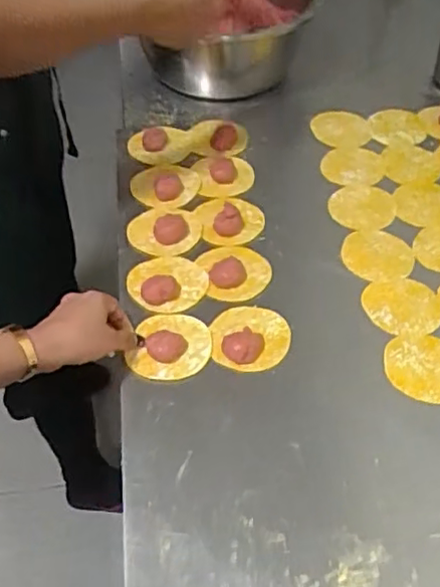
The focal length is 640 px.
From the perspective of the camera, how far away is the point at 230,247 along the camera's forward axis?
0.734 meters

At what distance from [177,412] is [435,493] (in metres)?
0.239

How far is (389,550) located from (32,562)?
37.80 inches

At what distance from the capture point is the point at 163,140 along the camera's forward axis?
846 millimetres

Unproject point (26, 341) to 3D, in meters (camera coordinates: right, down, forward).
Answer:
(-0.154, 0.038, 0.520)

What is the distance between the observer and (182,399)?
1.975 ft

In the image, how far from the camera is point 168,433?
0.580 meters

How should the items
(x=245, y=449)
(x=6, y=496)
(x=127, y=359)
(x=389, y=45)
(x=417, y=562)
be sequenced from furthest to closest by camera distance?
(x=6, y=496) > (x=389, y=45) > (x=127, y=359) > (x=245, y=449) > (x=417, y=562)

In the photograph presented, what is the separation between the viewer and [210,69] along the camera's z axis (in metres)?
0.891

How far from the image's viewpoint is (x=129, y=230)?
2.448 feet

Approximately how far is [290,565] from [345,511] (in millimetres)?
67

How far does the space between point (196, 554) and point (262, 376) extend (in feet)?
0.597

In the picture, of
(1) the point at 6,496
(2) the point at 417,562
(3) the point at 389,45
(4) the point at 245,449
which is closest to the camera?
(2) the point at 417,562

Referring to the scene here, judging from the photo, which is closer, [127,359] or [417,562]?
[417,562]

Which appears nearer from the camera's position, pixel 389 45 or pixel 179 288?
pixel 179 288

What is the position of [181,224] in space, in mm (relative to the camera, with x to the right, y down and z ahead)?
(-43, -78, 734)

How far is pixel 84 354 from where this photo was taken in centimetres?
55.2

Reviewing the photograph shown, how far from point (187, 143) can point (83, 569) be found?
86.8 cm

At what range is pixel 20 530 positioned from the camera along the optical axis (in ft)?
4.252

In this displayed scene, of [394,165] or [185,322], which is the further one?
[394,165]

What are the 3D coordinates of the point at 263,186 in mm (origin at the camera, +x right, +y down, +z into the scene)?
(56, -136, 818)

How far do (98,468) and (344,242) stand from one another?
85.3 centimetres

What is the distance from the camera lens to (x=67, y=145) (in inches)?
39.04
